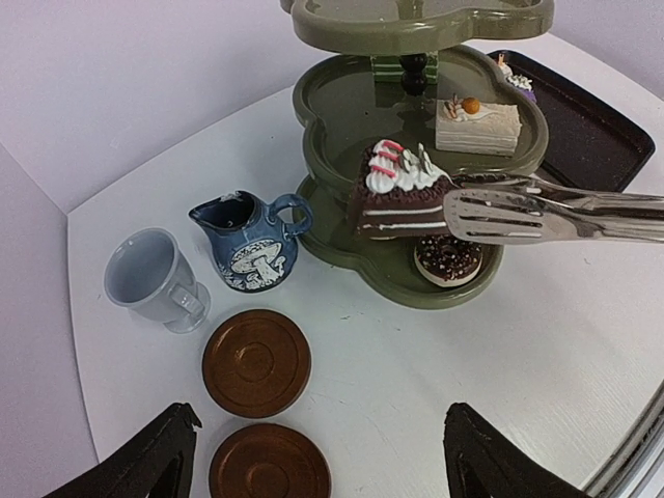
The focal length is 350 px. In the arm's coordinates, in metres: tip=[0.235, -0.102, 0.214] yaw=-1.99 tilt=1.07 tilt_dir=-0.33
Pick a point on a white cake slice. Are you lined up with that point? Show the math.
White cake slice: at (477, 123)
Spot straight below the gripper: (361, 449)
Gap right in the image ≈ 0.107 m
Gap up in the image ≈ 0.197 m
Image right, in the arm's axes = (cos(yaw), sin(yaw)) = (cos(-1.99), sin(-1.99)) = (-0.407, -0.913)
Image up, in the arm's axes = (-sin(yaw), cos(yaw)) = (0.913, -0.407)
Move = gap right × image right + gap up × image up = 0.107 × (-0.407, -0.913) + 0.197 × (0.913, -0.407) = (0.136, -0.178) m
Goal = tip + move = (0.235, -0.102) + (0.136, -0.178) = (0.371, -0.280) m
Distance to move = √(0.136² + (-0.178)²) = 0.224 m
Lined up (within 0.02 m)? 0.224 ≥ 0.02, so no
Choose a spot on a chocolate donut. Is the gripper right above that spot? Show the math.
Chocolate donut: at (448, 258)
Spot straight below the gripper: (361, 449)
Gap right in the image ≈ 0.091 m
Gap up in the image ≈ 0.161 m
Image right, in the arm's axes = (cos(yaw), sin(yaw)) = (cos(-1.99), sin(-1.99)) = (-0.407, -0.913)
Image up, in the arm's axes = (-sin(yaw), cos(yaw)) = (0.913, -0.407)
Move = gap right × image right + gap up × image up = 0.091 × (-0.407, -0.913) + 0.161 × (0.913, -0.407) = (0.110, -0.149) m
Goal = tip + move = (0.235, -0.102) + (0.110, -0.149) = (0.345, -0.251) m
Distance to move = √(0.110² + (-0.149)²) = 0.185 m
Lined up (within 0.02 m)? 0.185 ≥ 0.02, so no
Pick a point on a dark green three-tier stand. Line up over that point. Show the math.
Dark green three-tier stand: at (348, 109)
Spot straight below the gripper: (361, 449)
Gap right in the image ≈ 0.010 m (measured parallel to the ground, though from here the point appears left of the landing spot)
Gap up in the image ≈ 0.273 m
Image right, in the arm's axes = (cos(yaw), sin(yaw)) = (cos(-1.99), sin(-1.99)) = (-0.407, -0.913)
Image up, in the arm's axes = (-sin(yaw), cos(yaw)) = (0.913, -0.407)
Move = gap right × image right + gap up × image up = 0.010 × (-0.407, -0.913) + 0.273 × (0.913, -0.407) = (0.245, -0.120) m
Goal = tip + move = (0.235, -0.102) + (0.245, -0.120) = (0.480, -0.222) m
Distance to move = √(0.245² + (-0.120)²) = 0.273 m
Lined up already (within 0.02 m)? 0.273 ≥ 0.02, so no
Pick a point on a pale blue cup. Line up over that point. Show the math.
Pale blue cup: at (150, 278)
Spot straight below the gripper: (361, 449)
Gap right in the image ≈ -0.208 m
Gap up in the image ≈ 0.154 m
Image right, in the arm's axes = (cos(yaw), sin(yaw)) = (cos(-1.99), sin(-1.99)) = (-0.407, -0.913)
Image up, in the arm's axes = (-sin(yaw), cos(yaw)) = (0.913, -0.407)
Move = gap right × image right + gap up × image up = -0.208 × (-0.407, -0.913) + 0.154 × (0.913, -0.407) = (0.225, 0.127) m
Goal = tip + move = (0.235, -0.102) + (0.225, 0.127) = (0.460, 0.025) m
Distance to move = √(0.225² + 0.127²) = 0.258 m
Lined up already (within 0.02 m)? 0.258 ≥ 0.02, so no
